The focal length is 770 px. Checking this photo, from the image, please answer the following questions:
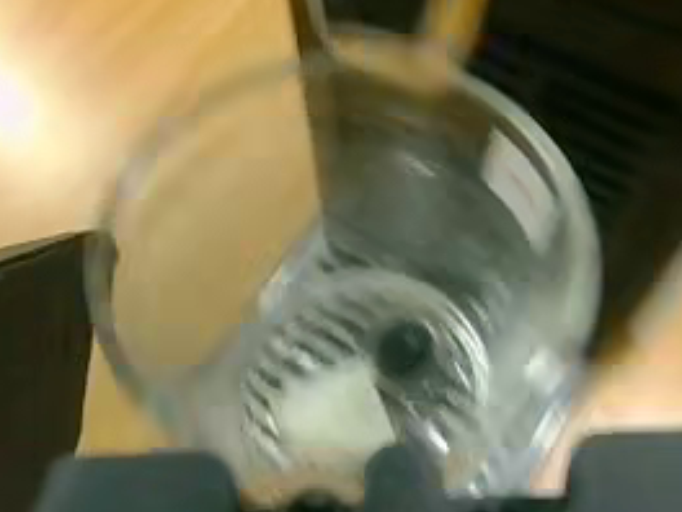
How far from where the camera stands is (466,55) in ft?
0.395

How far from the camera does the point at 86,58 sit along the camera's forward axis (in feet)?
0.913

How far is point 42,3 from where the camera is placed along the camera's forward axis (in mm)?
293

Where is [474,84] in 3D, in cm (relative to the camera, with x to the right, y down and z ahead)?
(2.1, -2.7, 12.2)

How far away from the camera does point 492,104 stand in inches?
4.74

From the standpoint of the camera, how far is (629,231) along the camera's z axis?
5.55 inches

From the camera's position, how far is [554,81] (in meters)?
0.118

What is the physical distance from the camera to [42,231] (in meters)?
0.242

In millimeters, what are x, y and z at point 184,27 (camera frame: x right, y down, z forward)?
(-56, -82, 284)

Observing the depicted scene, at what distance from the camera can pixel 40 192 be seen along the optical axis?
0.250 metres

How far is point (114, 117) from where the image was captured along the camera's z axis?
26.4 cm

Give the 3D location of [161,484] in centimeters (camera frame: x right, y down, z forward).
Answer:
(-1.3, 1.7, 5.6)
